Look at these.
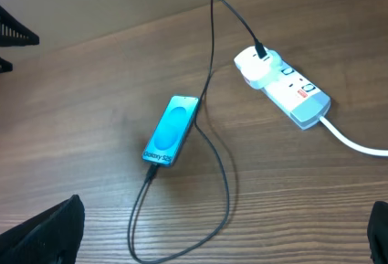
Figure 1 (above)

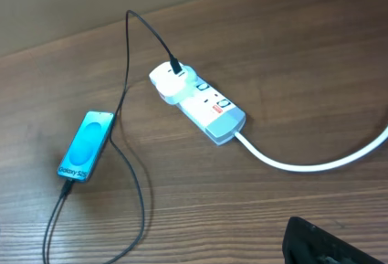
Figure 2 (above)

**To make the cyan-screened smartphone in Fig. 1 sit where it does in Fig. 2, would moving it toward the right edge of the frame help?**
no

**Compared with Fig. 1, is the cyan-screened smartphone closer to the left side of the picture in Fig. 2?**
yes

